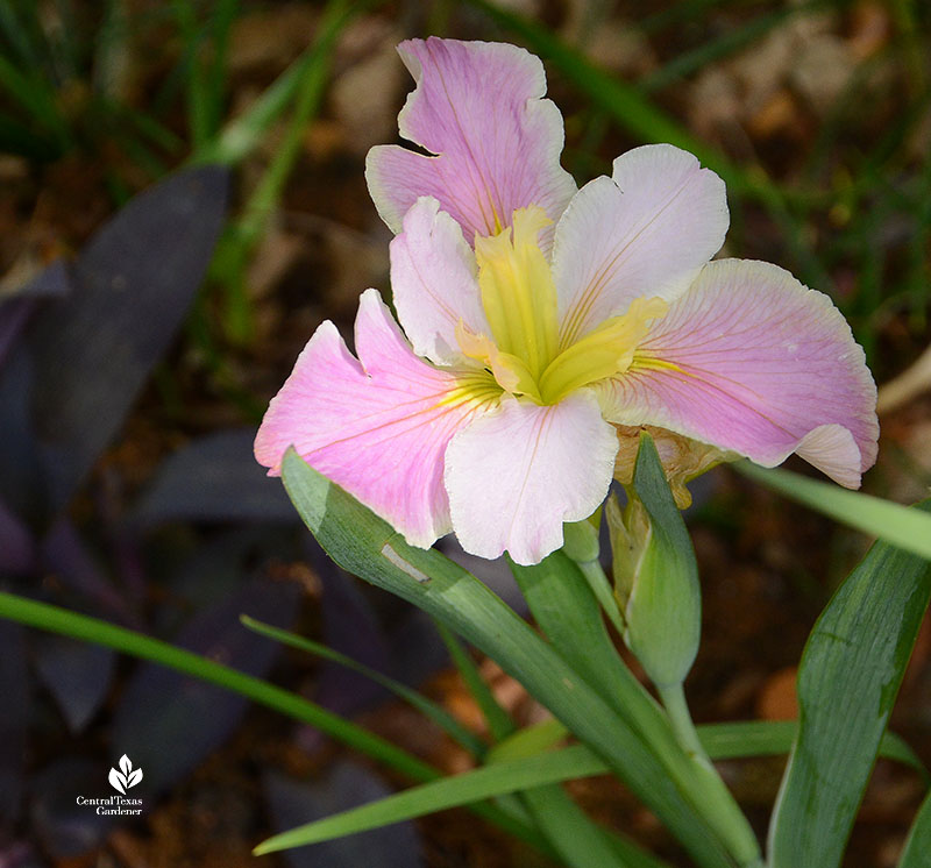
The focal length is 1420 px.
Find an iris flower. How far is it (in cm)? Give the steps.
Location: (553, 326)
Opposite edges: (320, 326), (860, 358)
Size in pixels = √((860 - 320)² + (358 - 326)²) = 541 px
True size ≈ 10.3 cm
Depth = focal length · true size / size in pixels = 1420 · 10.3 / 541 = 27.0 cm
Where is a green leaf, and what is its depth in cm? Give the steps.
Location: (525, 777)
Opposite edges: (260, 847), (907, 749)
Size in pixels = √((907 - 260)² + (847 - 749)²) = 654 px
True size ≈ 14.2 cm
Depth = focal length · true size / size in pixels = 1420 · 14.2 / 654 = 30.8 cm
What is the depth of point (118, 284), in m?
0.423
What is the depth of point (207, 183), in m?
0.417
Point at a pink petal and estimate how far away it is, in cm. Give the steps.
Location: (755, 374)
Opposite edges: (646, 339), (874, 411)
Size in pixels = √((874 - 646)² + (411 - 339)²) = 239 px
True size ≈ 4.4 cm
Depth = focal length · true size / size in pixels = 1420 · 4.4 / 239 = 26.1 cm
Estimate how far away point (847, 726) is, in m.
0.290
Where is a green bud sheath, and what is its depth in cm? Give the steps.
Location: (656, 575)
Opposite edges: (640, 438), (668, 684)
Size in pixels = √((668 - 640)² + (684 - 438)²) = 248 px
True size ≈ 5.0 cm
Depth = focal length · true size / size in pixels = 1420 · 5.0 / 248 = 28.6 cm
